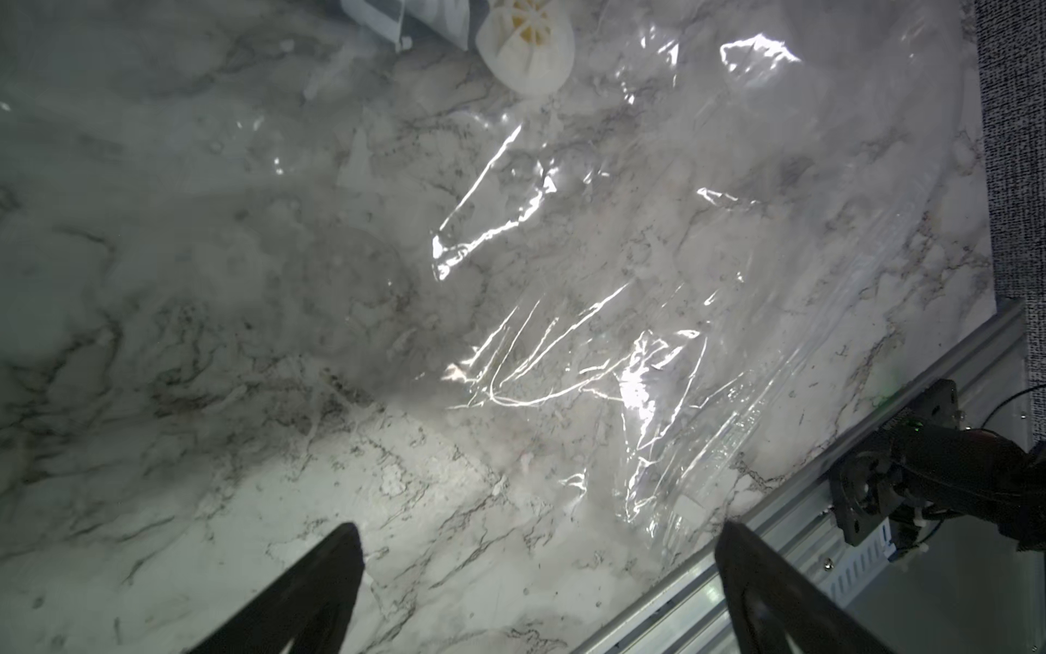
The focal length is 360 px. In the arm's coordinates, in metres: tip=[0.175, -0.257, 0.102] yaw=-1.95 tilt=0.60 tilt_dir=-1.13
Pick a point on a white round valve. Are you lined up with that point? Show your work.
White round valve: pixel (524, 37)
Spot straight below the gripper: (455, 435)
Offset right in the picture ≈ 0.036 m
Offset up in the picture ≈ 0.185 m
Picture right, in the arm's axes = (cos(yaw), sin(yaw)) = (cos(-1.95), sin(-1.95)) = (-0.370, -0.929)
Picture up, in the arm's axes = (-sin(yaw), cos(yaw)) = (0.929, -0.370)
Move = offset right × picture right + offset up × picture up = 0.036 × (-0.370, -0.929) + 0.185 × (0.929, -0.370) = (0.159, -0.102) m
Goal = tip + move = (0.175, -0.257) + (0.159, -0.102) = (0.334, -0.359) m
Length of the move = √(0.159² + (-0.102)²) = 0.189 m
Lined up (within 0.02 m)? 0.189 ≥ 0.02, so no
